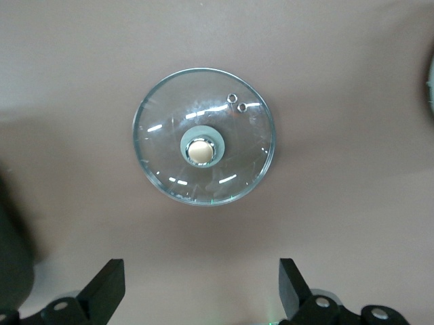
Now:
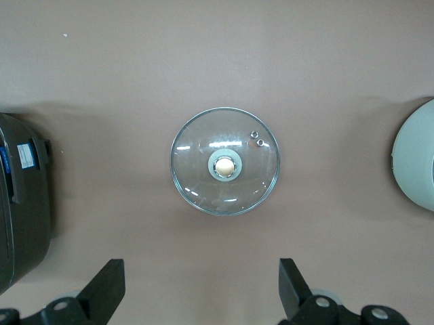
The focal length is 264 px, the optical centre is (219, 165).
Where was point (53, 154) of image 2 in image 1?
[1, 174]
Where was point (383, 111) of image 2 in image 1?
[411, 20]
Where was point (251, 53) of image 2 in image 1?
out of view
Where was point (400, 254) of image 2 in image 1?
out of view
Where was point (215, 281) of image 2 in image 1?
[227, 273]
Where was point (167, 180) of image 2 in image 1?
[142, 177]
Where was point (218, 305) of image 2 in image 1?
[237, 295]
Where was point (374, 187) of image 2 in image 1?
[406, 131]
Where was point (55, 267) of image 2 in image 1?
[53, 289]
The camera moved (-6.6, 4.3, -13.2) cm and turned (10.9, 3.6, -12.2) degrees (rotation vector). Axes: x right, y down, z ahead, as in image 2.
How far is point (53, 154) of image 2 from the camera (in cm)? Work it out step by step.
Same point in image 1: (1, 174)
Lens distortion: small
Corrected for the turn = (1, 174) rotated by (-10.9, -3.6, 12.2) degrees = (-33, 175)
Shift in x = -33 − 53 = -86 px
Pixels from centre = -33 − 219 = -252 px
Depth = (focal length × move right − pixels from centre × move ahead) ÷ shift = (264 × (-6.6) − (-252) × (-13.2)) ÷ (-86) = (-1742.4 − 3326.4) ÷ (-86) = -5068.8 ÷ (-86) = 58.9 cm
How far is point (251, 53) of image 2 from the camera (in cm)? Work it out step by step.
Same point in image 1: out of view, so can't triangulate
Estimated depth ≈ 53.8 cm
